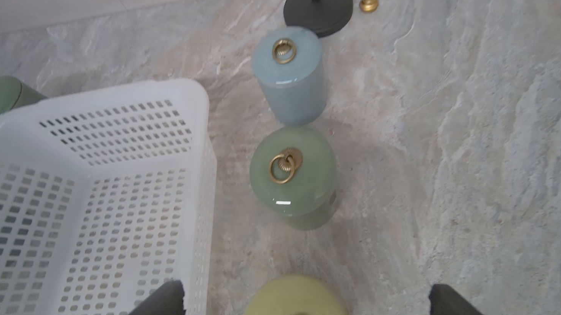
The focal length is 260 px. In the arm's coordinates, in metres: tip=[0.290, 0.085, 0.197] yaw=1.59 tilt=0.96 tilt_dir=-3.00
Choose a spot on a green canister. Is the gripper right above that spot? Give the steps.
Green canister: at (294, 160)
Spot straight below the gripper: (340, 290)
Error right in the picture ≈ -0.027 m
Error up in the picture ≈ 0.092 m
Picture right, in the arm's axes = (cos(yaw), sin(yaw)) = (cos(1.59), sin(1.59)) = (-0.019, 1.000)
Picture up, in the arm's axes = (-sin(yaw), cos(yaw)) = (-1.000, -0.019)
Move = error right × picture right + error up × picture up = -0.027 × (-0.019, 1.000) + 0.092 × (-1.000, -0.019) = (-0.091, -0.029) m
New position = tip + move = (0.290, 0.085) + (-0.091, -0.029) = (0.199, 0.056) m
Length of the move = √((-0.091)² + (-0.029)²) = 0.096 m
Lined up (within 0.02 m)? 0.096 ≥ 0.02, so no
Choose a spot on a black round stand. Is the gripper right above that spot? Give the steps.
Black round stand: at (324, 16)
Spot straight below the gripper: (340, 290)
Error right in the picture ≈ -0.003 m
Error up in the picture ≈ 0.358 m
Picture right, in the arm's axes = (cos(yaw), sin(yaw)) = (cos(1.59), sin(1.59)) = (-0.019, 1.000)
Picture up, in the arm's axes = (-sin(yaw), cos(yaw)) = (-1.000, -0.019)
Move = error right × picture right + error up × picture up = -0.003 × (-0.019, 1.000) + 0.358 × (-1.000, -0.019) = (-0.358, -0.010) m
New position = tip + move = (0.290, 0.085) + (-0.358, -0.010) = (-0.068, 0.075) m
Length of the move = √((-0.358)² + (-0.010)²) = 0.358 m
Lined up (within 0.02 m)? 0.358 ≥ 0.02, so no
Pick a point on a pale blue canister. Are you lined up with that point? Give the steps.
Pale blue canister: at (286, 57)
Spot straight below the gripper: (340, 290)
Error right in the picture ≈ -0.039 m
Error up in the picture ≈ 0.205 m
Picture right, in the arm's axes = (cos(yaw), sin(yaw)) = (cos(1.59), sin(1.59)) = (-0.019, 1.000)
Picture up, in the arm's axes = (-sin(yaw), cos(yaw)) = (-1.000, -0.019)
Move = error right × picture right + error up × picture up = -0.039 × (-0.019, 1.000) + 0.205 × (-1.000, -0.019) = (-0.204, -0.043) m
New position = tip + move = (0.290, 0.085) + (-0.204, -0.043) = (0.086, 0.042) m
Length of the move = √((-0.204)² + (-0.043)²) = 0.208 m
Lined up (within 0.02 m)? 0.208 ≥ 0.02, so no
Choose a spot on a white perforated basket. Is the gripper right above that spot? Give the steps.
White perforated basket: at (83, 188)
Spot straight below the gripper: (340, 290)
Error right in the picture ≈ -0.343 m
Error up in the picture ≈ 0.114 m
Picture right, in the arm's axes = (cos(yaw), sin(yaw)) = (cos(1.59), sin(1.59)) = (-0.019, 1.000)
Picture up, in the arm's axes = (-sin(yaw), cos(yaw)) = (-1.000, -0.019)
Move = error right × picture right + error up × picture up = -0.343 × (-0.019, 1.000) + 0.114 × (-1.000, -0.019) = (-0.107, -0.345) m
New position = tip + move = (0.290, 0.085) + (-0.107, -0.345) = (0.183, -0.260) m
Length of the move = √((-0.107)² + (-0.345)²) = 0.361 m
Lined up (within 0.02 m)? 0.361 ≥ 0.02, so no
